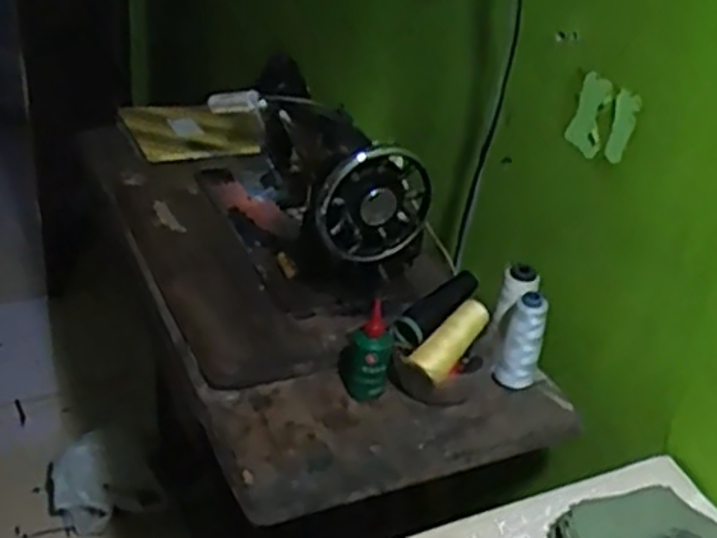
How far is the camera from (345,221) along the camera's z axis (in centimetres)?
93.1

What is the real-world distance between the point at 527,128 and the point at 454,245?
0.227m

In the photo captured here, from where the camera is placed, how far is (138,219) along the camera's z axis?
1.172m

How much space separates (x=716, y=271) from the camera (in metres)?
0.806

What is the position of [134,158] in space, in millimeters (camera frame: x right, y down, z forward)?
(-336, -165, 1316)

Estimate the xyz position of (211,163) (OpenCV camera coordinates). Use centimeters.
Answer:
(-21.7, -15.6, 129.4)

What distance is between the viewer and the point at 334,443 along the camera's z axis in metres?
0.873

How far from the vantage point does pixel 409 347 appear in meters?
0.927

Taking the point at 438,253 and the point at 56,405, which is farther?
the point at 56,405

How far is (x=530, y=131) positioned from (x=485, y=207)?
12.5 cm

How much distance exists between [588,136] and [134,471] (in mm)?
1060

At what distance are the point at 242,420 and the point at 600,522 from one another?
1.197ft

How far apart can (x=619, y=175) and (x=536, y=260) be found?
0.535ft

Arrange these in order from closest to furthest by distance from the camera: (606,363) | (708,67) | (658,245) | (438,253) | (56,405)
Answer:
(708,67), (658,245), (606,363), (438,253), (56,405)

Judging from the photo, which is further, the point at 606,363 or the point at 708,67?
the point at 606,363

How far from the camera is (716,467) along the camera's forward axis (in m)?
0.857

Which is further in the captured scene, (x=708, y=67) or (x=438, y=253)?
(x=438, y=253)

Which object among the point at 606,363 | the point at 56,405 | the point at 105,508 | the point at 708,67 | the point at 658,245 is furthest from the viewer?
the point at 56,405

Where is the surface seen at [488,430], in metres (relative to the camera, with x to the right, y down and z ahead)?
(0.137, 0.171, 0.912)

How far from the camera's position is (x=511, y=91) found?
1.013 m

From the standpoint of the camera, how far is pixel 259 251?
3.628 feet

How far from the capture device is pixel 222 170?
1.290m

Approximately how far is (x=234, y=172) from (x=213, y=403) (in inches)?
18.69
